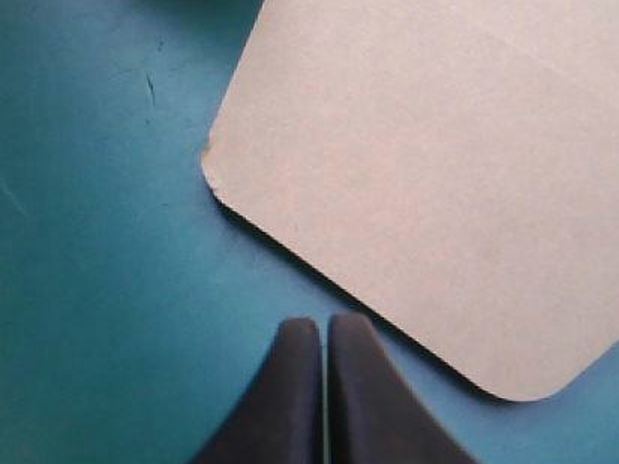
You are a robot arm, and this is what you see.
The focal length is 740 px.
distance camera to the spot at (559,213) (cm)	23.2
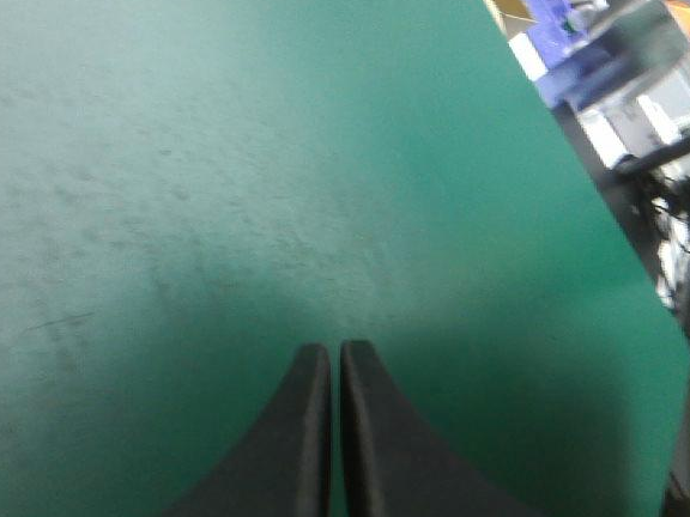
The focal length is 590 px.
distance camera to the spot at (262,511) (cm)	6.5
